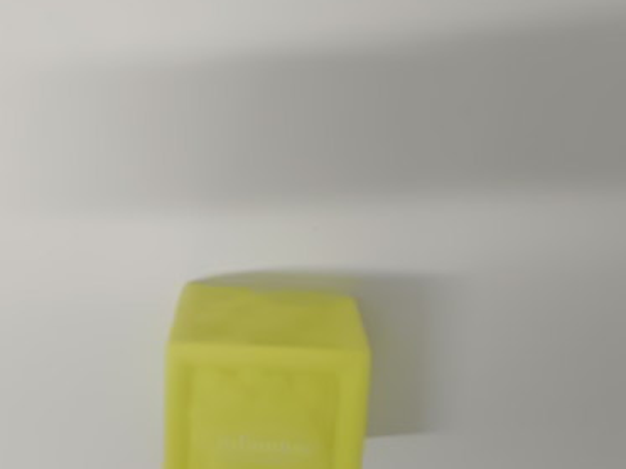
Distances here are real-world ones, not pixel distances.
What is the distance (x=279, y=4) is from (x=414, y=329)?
0.109 m

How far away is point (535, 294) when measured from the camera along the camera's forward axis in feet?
0.896

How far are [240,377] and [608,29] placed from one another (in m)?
0.145

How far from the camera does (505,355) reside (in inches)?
10.93

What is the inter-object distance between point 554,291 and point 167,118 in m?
0.131

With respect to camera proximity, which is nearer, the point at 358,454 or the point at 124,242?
the point at 358,454

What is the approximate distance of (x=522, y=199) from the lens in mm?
266

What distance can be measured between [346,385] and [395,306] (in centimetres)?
5.5

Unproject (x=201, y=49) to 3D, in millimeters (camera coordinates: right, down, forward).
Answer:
(-33, -54, 252)

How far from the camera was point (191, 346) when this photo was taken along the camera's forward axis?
0.721 ft

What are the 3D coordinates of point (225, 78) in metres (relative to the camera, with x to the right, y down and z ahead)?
(-0.026, -0.046, 0.254)

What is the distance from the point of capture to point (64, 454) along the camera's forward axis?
0.917ft

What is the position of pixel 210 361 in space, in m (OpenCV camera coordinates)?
(-0.027, 0.033, 0.220)

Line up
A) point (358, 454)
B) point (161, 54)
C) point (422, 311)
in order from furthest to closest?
point (422, 311) > point (161, 54) > point (358, 454)

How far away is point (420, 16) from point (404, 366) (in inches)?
4.28

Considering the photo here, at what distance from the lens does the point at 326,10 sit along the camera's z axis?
251 millimetres

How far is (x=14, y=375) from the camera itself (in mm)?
273

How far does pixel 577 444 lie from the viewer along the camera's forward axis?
0.935 ft

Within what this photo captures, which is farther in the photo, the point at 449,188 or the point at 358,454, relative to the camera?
the point at 449,188

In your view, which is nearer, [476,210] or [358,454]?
[358,454]

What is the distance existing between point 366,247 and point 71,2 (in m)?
0.114

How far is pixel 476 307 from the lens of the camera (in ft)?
0.898

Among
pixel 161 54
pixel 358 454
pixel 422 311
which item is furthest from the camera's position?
pixel 422 311
